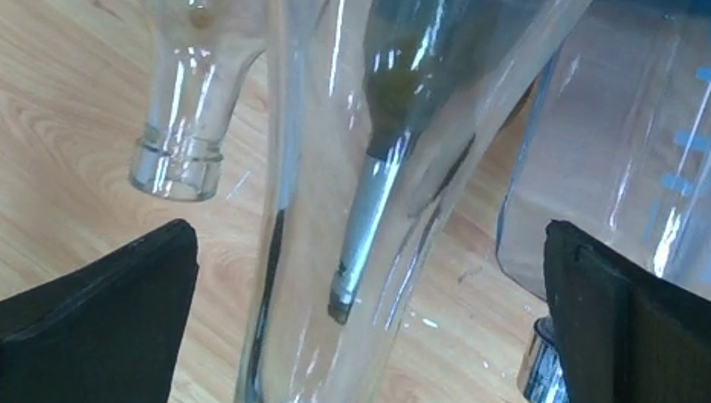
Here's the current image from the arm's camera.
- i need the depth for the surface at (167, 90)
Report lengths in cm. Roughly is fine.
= 22
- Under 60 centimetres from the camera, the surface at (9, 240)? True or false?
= True.
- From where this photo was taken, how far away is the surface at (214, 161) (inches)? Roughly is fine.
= 9
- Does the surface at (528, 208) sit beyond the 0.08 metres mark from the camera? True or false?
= True.
